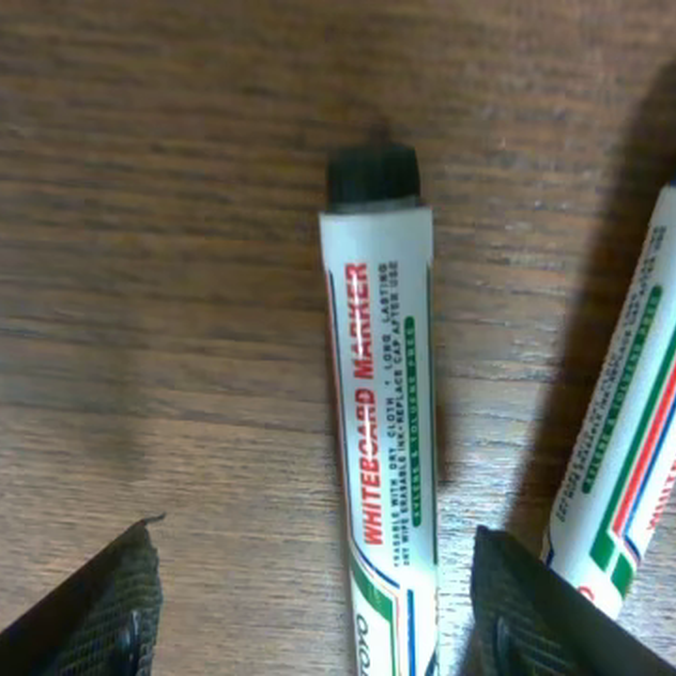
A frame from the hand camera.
On the horizontal interval spanning the centers of the blue-capped marker seen at (673, 378) and the black-capped marker seen at (376, 378), which end, right or left, is the blue-capped marker seen at (673, 378) at? Format: JSON
Answer: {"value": "right"}
To slide the black-capped marker seen at (376, 378) until it touches the blue-capped marker seen at (673, 378), which way, left or right, must the black-capped marker seen at (376, 378) be pushed as seen in the image? Format: JSON
Answer: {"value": "right"}
